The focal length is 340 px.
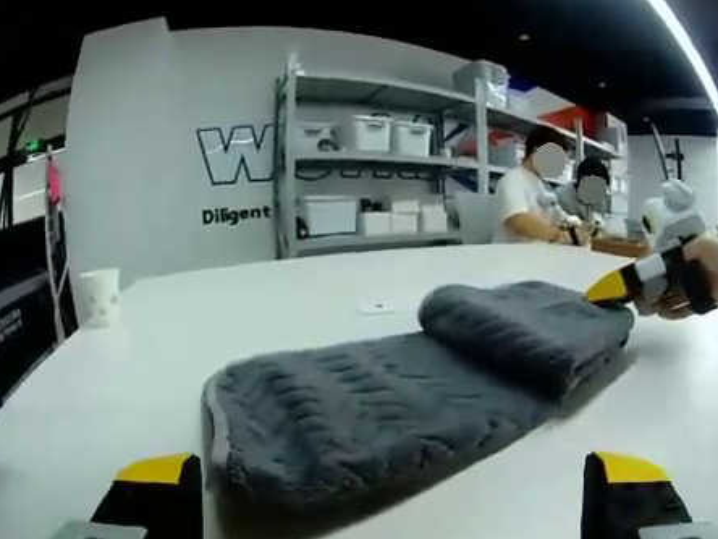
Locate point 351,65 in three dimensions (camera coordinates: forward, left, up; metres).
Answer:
(2.658, 0.101, 1.813)

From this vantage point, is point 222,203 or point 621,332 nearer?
point 621,332

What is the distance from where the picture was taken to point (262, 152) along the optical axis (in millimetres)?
2504

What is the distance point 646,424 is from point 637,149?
6.499 metres

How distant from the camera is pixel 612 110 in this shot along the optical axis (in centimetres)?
384.7

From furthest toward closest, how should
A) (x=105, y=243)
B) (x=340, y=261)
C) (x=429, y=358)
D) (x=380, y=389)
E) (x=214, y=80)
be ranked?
(x=214, y=80) > (x=105, y=243) > (x=340, y=261) > (x=429, y=358) > (x=380, y=389)

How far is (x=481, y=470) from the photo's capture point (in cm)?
15.5

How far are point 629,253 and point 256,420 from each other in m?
1.389

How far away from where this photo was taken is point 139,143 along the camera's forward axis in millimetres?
2047

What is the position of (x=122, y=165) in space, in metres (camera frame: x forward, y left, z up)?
(1.998, 1.745, 0.806)

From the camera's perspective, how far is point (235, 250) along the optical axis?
2529 mm

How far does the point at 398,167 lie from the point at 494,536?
299.0cm

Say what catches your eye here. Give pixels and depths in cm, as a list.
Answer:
- paper cup (101, 297): 42.0 cm
- grey towel (398, 398): 20.9 cm

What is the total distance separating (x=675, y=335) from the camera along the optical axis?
0.958 feet

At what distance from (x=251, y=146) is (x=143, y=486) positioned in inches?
106.69

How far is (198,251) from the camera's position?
240.2cm

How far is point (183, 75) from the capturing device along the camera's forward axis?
2116 millimetres

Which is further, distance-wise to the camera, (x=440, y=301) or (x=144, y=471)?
(x=440, y=301)
